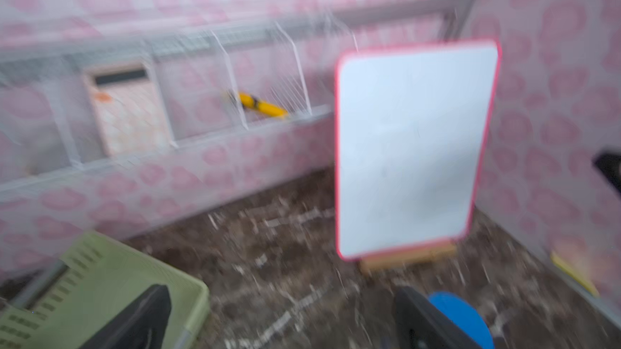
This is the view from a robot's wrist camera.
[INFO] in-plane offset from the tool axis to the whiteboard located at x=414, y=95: 19.8 centimetres right, 1.2 centimetres up.
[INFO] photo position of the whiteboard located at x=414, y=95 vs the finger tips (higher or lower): Higher.
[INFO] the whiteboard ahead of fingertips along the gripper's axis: 29.2 centimetres.
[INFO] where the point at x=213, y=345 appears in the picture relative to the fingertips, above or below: Below.
